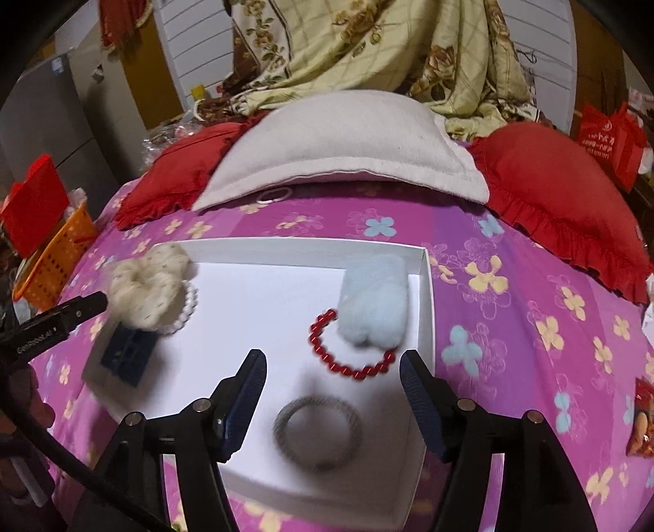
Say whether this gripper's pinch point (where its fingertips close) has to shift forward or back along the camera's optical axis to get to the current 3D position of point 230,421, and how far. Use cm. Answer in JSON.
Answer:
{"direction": "back", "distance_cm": 6.0}

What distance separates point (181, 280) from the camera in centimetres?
25.1

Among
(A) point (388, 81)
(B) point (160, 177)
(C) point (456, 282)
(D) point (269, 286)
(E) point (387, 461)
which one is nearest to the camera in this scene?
(E) point (387, 461)

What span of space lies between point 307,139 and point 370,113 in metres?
0.09

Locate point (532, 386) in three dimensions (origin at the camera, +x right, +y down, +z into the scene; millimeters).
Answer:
(158, 74, 139)

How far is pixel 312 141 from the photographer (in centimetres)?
27.8

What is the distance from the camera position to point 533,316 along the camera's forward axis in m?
0.17

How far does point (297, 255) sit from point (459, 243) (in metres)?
0.17

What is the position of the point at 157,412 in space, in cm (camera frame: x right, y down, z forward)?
(-15.8, 11.2, 17.2)

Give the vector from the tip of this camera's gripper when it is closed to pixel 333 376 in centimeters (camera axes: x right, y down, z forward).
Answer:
(0.2, 2.6, 4.9)

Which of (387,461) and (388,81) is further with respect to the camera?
(388,81)

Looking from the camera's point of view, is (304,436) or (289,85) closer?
(304,436)

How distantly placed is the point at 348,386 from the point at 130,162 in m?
1.85

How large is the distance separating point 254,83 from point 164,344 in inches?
35.42

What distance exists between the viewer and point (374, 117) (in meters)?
0.27

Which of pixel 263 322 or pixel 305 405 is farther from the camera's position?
pixel 263 322

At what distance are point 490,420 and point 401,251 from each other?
0.16 meters

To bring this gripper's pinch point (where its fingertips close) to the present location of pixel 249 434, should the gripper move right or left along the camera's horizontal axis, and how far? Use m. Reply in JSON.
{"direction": "left", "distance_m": 0.059}

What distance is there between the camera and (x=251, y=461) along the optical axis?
0.14 metres

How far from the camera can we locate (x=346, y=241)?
0.713 ft

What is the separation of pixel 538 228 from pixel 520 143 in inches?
5.89

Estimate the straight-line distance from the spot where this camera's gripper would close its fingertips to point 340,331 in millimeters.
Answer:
36

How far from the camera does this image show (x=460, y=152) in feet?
0.85

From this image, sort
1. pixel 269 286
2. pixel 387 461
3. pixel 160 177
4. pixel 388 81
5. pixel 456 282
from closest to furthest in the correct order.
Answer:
pixel 387 461
pixel 456 282
pixel 269 286
pixel 160 177
pixel 388 81

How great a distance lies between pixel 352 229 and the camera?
0.28m

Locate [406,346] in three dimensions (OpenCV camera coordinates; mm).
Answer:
(59, 42, 183)

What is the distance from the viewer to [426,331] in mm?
172
